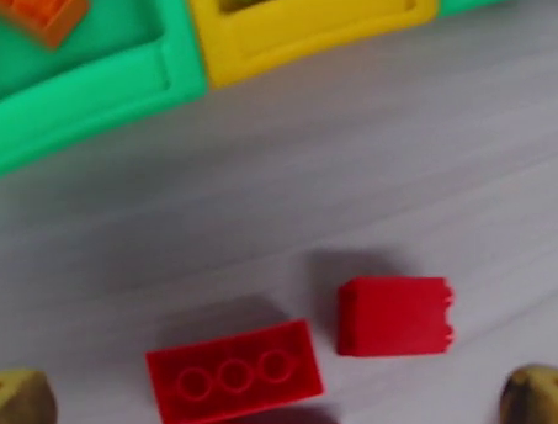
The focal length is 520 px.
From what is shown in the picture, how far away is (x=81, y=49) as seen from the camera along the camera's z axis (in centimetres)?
23.6

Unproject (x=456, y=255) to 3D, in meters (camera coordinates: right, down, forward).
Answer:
(0.085, 0.022, 0.237)

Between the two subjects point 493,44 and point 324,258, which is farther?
point 493,44

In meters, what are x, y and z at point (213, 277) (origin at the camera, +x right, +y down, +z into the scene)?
(-0.028, 0.028, 0.220)

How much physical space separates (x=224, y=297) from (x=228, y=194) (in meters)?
0.046

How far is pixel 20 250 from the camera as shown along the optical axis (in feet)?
0.690

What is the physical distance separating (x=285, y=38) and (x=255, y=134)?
4.9 centimetres

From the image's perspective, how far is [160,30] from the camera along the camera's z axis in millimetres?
198

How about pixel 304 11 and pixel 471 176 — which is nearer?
pixel 304 11

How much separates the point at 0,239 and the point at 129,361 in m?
0.081

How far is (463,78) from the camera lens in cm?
26.3

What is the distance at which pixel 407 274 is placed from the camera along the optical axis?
23.1 centimetres

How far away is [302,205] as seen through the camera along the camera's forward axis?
23.4 centimetres

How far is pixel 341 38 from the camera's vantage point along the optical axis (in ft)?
0.725

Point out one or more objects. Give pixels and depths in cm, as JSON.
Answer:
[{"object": "table", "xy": [492, 169], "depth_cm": 25.1}]

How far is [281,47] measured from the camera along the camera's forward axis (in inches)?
8.31

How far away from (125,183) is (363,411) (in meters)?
0.148

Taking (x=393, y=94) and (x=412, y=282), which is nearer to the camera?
(x=412, y=282)
